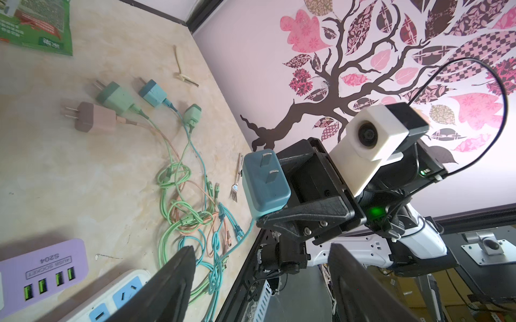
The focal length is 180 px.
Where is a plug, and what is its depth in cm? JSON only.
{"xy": [265, 186], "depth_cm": 12.7}
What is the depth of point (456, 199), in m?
0.589
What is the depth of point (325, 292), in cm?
80.3
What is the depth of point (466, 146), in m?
0.540
